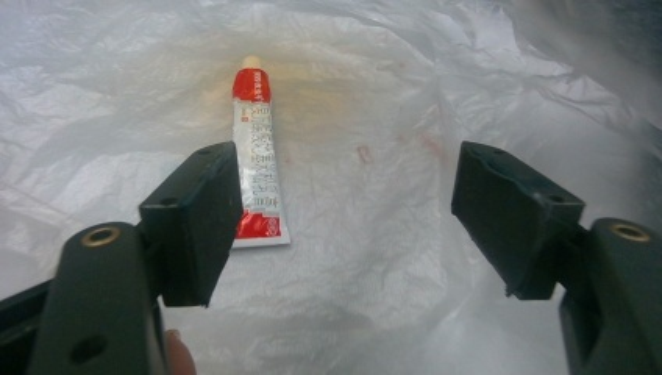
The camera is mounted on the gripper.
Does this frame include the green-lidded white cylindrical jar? Nope.
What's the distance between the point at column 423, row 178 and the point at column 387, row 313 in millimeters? 81 mm.
